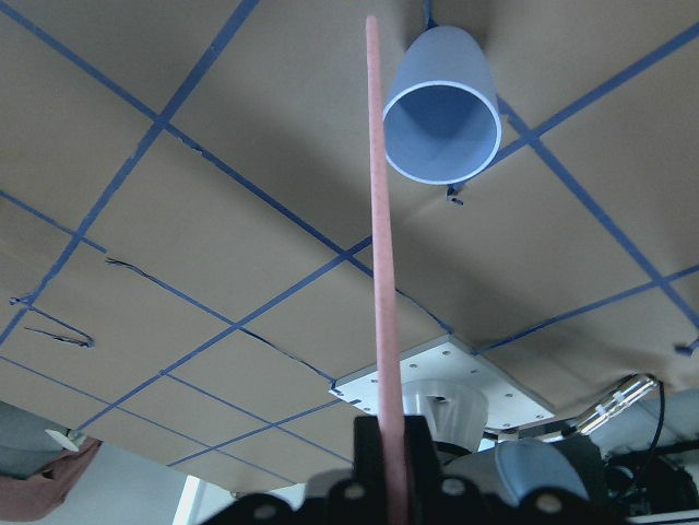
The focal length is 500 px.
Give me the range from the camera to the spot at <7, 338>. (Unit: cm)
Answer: 85.5 cm
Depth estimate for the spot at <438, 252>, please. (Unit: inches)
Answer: 21.9 in
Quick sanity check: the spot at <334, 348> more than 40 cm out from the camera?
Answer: yes
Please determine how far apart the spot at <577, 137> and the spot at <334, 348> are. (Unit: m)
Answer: 0.446 m
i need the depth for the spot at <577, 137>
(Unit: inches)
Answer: 16.9 in
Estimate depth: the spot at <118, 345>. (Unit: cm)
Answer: 82.0 cm
